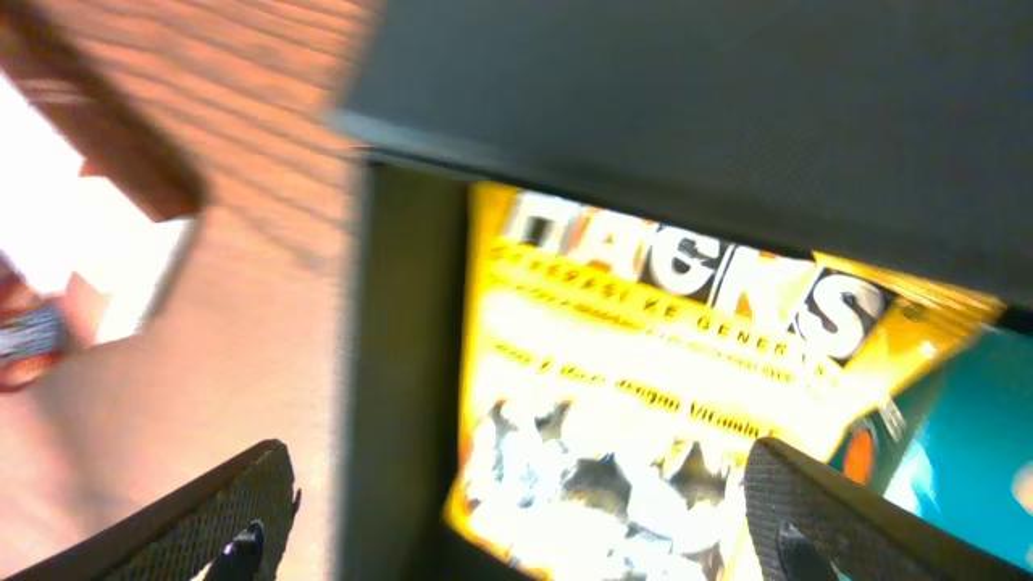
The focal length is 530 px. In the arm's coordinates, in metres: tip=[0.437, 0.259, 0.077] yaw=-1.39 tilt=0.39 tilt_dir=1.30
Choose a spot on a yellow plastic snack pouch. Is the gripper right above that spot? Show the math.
Yellow plastic snack pouch: at (669, 344)
Where the gripper would land: (578, 369)
Gap right in the picture ≈ 0.023 m
Gap up in the picture ≈ 0.011 m
Picture right, in the arm's axes = (cos(yaw), sin(yaw)) = (cos(-1.39), sin(-1.39)) = (0.180, -0.984)
Picture up, in the arm's axes = (-sin(yaw), cos(yaw)) = (0.984, 0.180)
Move = gap right × picture right + gap up × picture up = 0.023 × (0.180, -0.984) + 0.011 × (0.984, 0.180) = (0.015, -0.021) m
Target = tip + move = (0.437, 0.259) + (0.015, -0.021) = (0.452, 0.238) m
Distance to move = √(0.015² + (-0.021)²) = 0.026 m
Lined up (within 0.02 m)? 0.026 ≥ 0.02, so no
